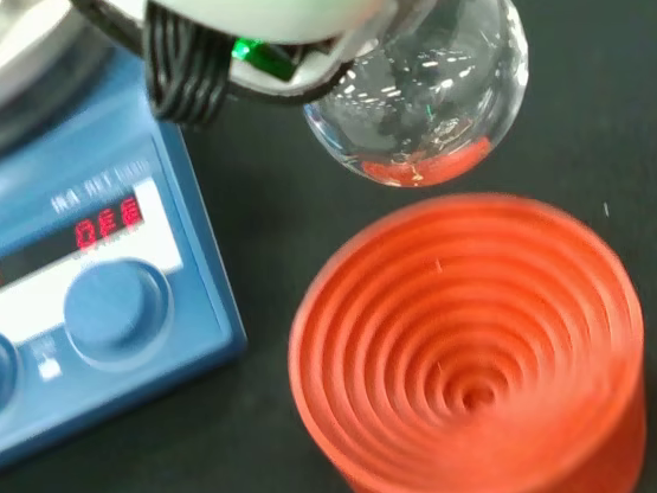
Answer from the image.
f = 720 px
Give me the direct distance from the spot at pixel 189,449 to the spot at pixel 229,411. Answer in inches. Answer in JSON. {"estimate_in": 0.7}
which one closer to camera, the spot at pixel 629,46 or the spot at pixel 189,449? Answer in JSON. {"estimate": "spot at pixel 189,449"}
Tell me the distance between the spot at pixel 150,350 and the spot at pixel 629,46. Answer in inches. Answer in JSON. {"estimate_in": 9.4}
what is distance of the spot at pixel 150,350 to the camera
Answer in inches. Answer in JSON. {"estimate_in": 10.0}
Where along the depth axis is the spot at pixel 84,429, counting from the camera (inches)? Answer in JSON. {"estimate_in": 10.9}
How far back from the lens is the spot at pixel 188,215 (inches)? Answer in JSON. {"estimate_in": 10.8}
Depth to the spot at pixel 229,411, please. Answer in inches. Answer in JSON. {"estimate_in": 10.4}
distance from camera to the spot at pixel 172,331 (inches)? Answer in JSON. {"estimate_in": 10.0}
